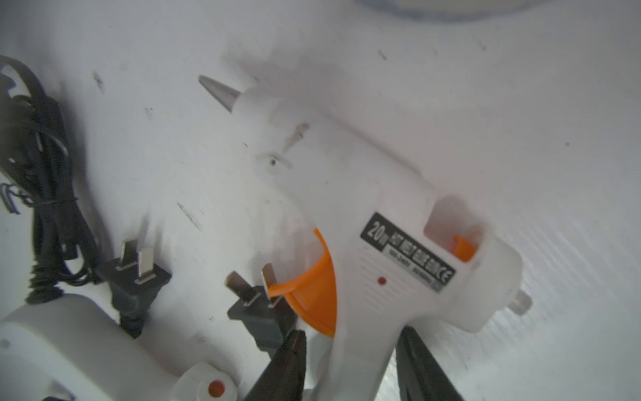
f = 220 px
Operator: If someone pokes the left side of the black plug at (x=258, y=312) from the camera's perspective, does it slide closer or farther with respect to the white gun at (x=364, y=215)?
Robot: closer
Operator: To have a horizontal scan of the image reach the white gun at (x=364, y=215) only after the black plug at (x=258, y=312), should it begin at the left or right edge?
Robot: left
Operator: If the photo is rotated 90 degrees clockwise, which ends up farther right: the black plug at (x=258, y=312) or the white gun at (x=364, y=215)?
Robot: the white gun
